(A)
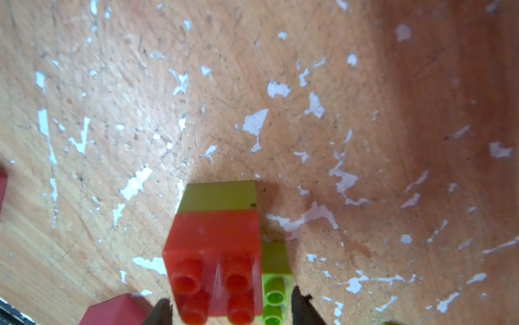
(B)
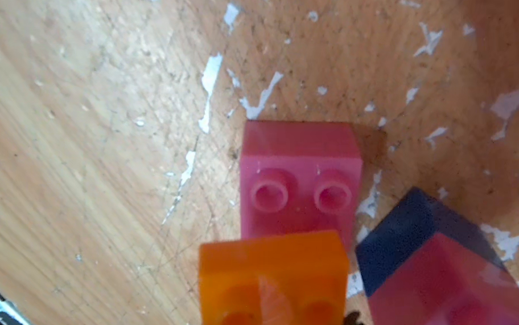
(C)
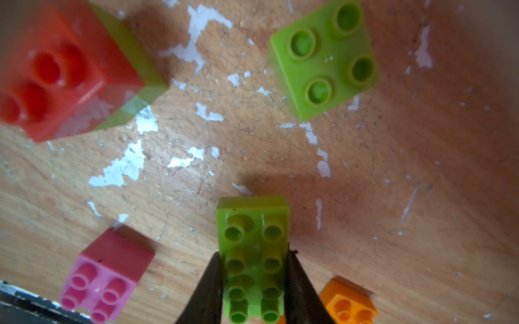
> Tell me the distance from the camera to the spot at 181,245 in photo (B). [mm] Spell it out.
one hundred thirty-eight millimetres
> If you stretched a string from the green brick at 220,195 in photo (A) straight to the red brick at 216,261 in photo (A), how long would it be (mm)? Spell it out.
twenty-nine millimetres
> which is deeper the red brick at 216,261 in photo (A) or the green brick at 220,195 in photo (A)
the green brick
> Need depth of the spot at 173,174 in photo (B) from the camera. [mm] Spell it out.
one hundred twenty-three millimetres
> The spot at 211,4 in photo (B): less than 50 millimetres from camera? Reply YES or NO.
NO
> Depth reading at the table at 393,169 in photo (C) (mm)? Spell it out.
ninety-seven millimetres
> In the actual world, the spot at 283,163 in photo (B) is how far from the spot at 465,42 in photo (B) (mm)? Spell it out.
fifty-eight millimetres
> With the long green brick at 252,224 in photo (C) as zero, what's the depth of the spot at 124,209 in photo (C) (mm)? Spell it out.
twenty-two millimetres
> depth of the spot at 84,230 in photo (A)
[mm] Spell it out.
one hundred fourteen millimetres
